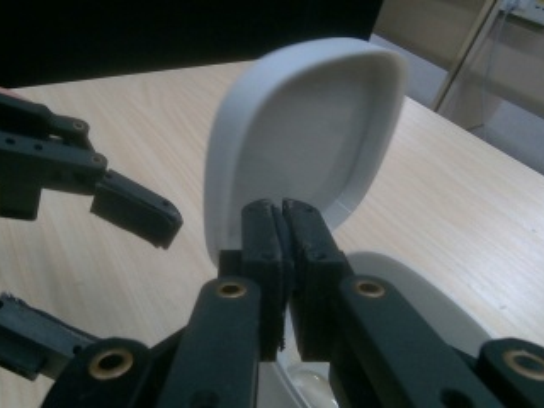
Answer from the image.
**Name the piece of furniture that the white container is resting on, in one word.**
Table

**Out of point (x=524, y=300) and point (x=524, y=97), which one is the farther away? Tell me briefly.**
Looks like point (x=524, y=97).

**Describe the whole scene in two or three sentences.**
A black robotic gripper with its fingers closed reaches over a pale wood-grain table, in front of a raised, rounded white lid or shell. Below it, partly hidden by the gripper, is a white container with something clear or shiny inside. Another black robotic gripper comes in from the left, and the background has a dark area at the top and a light floor to the right.

**What's the z-distance of the lid located at (x=308, y=128) from the camera? Tell me briefly.**
Approximately 110 millimeters.

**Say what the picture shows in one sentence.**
Two black robotic grippers are near a white container with a raised, rounded lid on a light wooden table.

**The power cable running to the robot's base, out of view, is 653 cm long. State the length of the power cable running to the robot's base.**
653 cm

**Which has the lower depth value, point (x=444, y=29) or point (x=315, y=73)? Answer in a sentence.**
The closer one is point (x=315, y=73).

